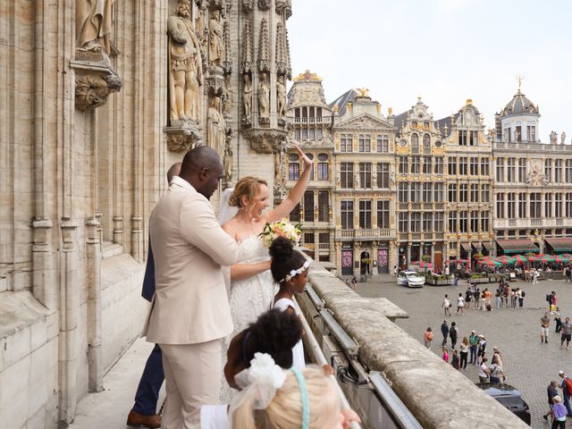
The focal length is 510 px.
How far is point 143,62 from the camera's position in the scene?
705 cm

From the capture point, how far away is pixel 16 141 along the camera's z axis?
3523mm

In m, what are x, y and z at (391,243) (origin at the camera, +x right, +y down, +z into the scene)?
(8.97, 2.48, 43.50)

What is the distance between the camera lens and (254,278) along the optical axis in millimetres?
3691

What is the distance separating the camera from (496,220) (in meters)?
46.5

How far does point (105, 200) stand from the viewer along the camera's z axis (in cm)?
666

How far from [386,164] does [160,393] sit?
4045 cm

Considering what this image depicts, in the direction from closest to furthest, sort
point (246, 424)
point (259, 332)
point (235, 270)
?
point (246, 424)
point (259, 332)
point (235, 270)

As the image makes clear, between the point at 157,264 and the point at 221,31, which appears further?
the point at 221,31

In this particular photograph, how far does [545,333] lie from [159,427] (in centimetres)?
2087

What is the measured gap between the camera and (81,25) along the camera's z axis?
4027 mm

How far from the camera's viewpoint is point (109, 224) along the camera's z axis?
6.73 metres

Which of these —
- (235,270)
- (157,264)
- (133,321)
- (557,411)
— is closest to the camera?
(157,264)

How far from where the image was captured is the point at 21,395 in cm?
318

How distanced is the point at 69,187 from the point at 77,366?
4.69ft

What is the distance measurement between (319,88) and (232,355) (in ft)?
132

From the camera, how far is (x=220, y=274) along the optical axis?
107 inches

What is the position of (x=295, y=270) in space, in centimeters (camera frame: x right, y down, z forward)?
(6, 37, 333)

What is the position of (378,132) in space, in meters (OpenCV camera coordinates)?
(7.78, -6.87, 42.81)

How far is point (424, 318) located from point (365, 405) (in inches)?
935

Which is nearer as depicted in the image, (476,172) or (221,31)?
(221,31)

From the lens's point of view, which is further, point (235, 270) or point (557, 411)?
point (557, 411)

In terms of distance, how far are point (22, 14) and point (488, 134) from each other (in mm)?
48290
